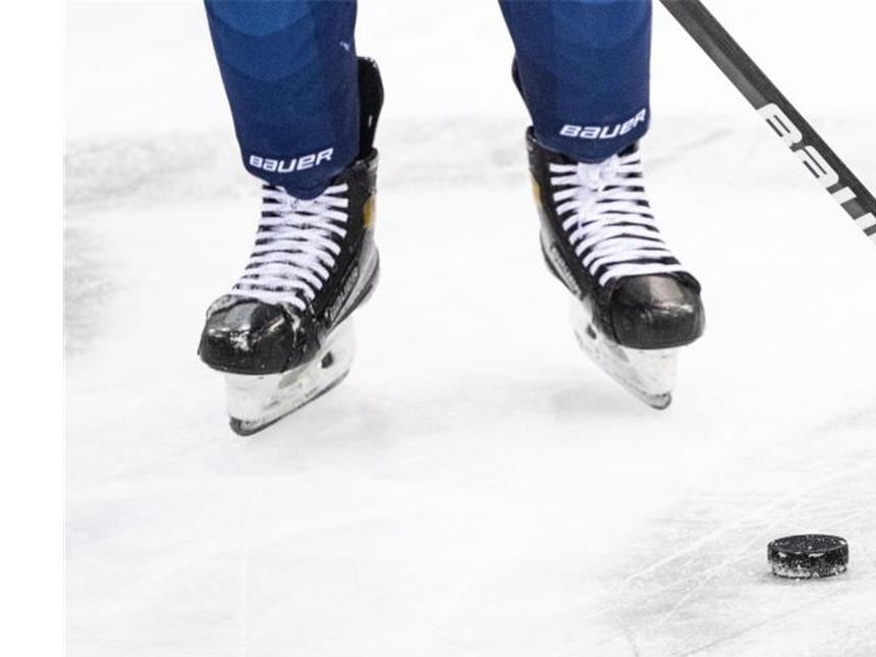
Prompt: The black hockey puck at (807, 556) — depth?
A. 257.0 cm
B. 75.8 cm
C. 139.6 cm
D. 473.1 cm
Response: A

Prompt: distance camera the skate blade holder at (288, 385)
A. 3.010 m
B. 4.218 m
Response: A

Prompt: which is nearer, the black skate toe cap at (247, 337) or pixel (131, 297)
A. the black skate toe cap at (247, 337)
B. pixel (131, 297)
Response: A

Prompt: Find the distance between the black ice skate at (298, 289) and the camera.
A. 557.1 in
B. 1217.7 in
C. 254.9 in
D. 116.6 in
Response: D

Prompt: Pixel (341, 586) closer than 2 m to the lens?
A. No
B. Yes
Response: A

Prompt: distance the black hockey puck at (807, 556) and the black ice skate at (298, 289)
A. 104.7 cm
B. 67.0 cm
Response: B

